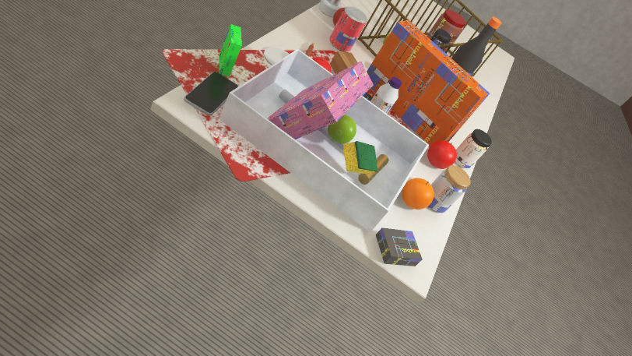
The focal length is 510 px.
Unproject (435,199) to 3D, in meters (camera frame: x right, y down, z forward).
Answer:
(0.277, 0.050, 1.185)

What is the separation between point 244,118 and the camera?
3.495 feet

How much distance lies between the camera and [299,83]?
1.309 meters

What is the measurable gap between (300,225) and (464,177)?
37.36 inches

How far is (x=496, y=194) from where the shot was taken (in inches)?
109.06

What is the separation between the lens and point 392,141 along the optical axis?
1.280 metres

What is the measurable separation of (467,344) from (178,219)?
3.893 feet

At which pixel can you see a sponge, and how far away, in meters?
(359, 157), 1.056 meters

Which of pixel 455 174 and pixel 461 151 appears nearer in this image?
pixel 455 174

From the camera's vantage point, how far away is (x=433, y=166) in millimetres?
1322

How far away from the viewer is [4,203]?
155.6cm

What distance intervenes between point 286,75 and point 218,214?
741 mm

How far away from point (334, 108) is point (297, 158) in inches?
5.10

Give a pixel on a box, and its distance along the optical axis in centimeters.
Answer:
(398, 247), 103.5 centimeters

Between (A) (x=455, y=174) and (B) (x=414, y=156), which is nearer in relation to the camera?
(A) (x=455, y=174)

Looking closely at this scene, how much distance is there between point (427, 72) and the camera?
1321 mm

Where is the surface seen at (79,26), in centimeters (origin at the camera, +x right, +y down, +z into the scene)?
(-101.0, -64.7, 221.9)

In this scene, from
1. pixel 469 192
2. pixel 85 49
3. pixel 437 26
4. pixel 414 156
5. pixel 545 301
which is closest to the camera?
pixel 414 156

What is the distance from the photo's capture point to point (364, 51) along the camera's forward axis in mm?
1591
